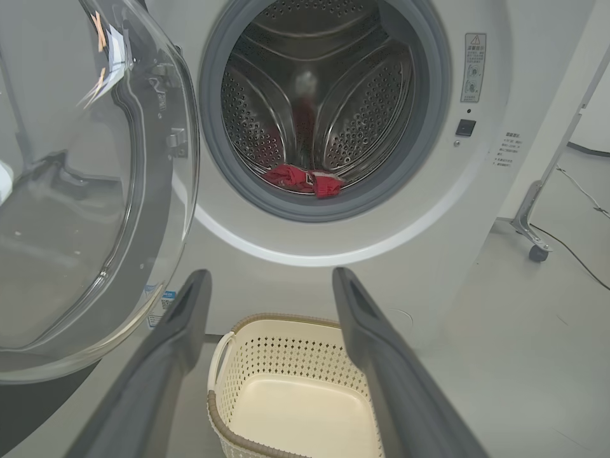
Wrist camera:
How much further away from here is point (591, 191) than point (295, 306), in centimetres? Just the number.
136.3

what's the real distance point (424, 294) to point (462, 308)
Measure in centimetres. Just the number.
35.0

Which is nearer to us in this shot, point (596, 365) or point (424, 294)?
point (424, 294)

